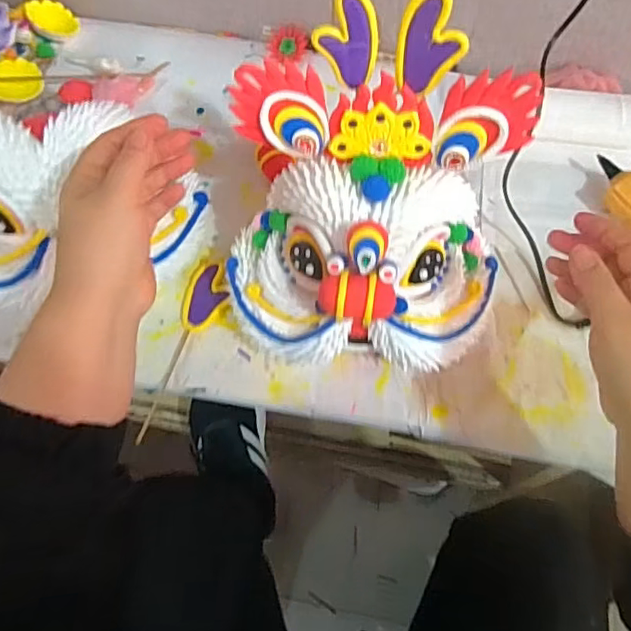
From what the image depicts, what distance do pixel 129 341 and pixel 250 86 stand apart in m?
0.19

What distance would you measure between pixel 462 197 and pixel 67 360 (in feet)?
1.05

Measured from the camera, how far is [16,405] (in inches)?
12.30

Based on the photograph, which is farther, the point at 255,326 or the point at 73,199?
the point at 255,326

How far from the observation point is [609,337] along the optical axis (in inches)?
13.11

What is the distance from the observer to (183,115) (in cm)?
65.0

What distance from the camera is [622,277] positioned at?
1.184 feet

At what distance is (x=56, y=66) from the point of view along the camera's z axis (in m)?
0.68

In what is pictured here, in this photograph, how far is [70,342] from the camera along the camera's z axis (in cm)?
32.5

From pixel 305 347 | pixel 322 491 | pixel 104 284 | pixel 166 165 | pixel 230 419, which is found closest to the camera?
pixel 104 284

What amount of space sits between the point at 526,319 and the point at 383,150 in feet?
0.73

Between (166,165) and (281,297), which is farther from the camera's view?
(281,297)

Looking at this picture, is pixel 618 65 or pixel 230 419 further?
pixel 230 419

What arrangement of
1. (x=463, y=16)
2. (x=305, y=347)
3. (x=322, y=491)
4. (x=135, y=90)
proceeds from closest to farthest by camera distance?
(x=305, y=347), (x=463, y=16), (x=135, y=90), (x=322, y=491)

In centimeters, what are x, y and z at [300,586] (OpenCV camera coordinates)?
(-2.4, 44.4, 94.9)

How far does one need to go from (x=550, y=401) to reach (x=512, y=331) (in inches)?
2.84

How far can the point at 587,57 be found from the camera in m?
0.62

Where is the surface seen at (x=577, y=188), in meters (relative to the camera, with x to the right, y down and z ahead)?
(0.274, -0.132, 0.584)

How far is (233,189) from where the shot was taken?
2.068 ft

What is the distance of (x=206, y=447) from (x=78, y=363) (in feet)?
1.61

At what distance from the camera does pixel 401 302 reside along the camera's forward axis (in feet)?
1.42

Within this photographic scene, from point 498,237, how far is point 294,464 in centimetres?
59.5

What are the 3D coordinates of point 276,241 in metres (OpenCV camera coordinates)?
(-0.033, -0.062, 0.483)
